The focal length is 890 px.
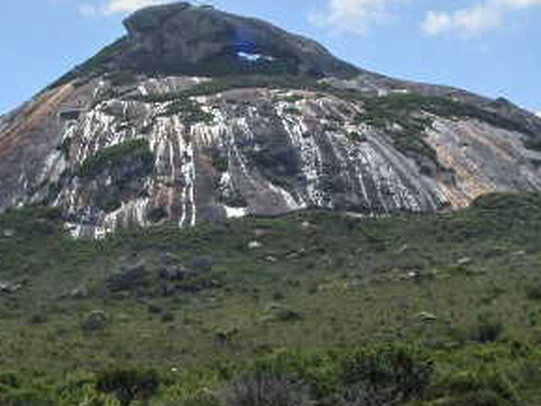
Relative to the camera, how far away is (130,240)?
60377mm

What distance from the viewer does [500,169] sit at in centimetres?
7281

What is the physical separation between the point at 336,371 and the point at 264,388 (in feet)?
9.13

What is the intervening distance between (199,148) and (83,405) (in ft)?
158

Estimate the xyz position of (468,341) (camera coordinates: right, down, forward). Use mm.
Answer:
(6936, 4835, 31262)

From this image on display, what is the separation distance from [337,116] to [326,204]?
47.8 ft

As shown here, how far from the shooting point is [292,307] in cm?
4407

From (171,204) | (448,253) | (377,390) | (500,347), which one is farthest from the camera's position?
(171,204)

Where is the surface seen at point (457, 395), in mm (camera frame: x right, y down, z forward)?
(3678, 3783, 17608)

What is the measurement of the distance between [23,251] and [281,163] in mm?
20900

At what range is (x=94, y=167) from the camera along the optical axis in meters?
69.9

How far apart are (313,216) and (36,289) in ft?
64.5

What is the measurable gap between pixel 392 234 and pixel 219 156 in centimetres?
1747

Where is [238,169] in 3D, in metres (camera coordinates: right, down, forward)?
(-2.46, -2.62, 69.32)

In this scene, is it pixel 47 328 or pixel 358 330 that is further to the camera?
pixel 47 328

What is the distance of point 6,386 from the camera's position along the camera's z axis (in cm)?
3089

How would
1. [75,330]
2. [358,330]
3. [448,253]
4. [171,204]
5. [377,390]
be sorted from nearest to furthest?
[377,390], [358,330], [75,330], [448,253], [171,204]

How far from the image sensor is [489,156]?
7528cm

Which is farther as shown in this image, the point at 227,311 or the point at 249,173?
the point at 249,173

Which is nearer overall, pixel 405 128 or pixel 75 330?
pixel 75 330

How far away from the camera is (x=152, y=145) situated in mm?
72134

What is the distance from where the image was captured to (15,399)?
27225 mm

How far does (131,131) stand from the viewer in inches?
2990
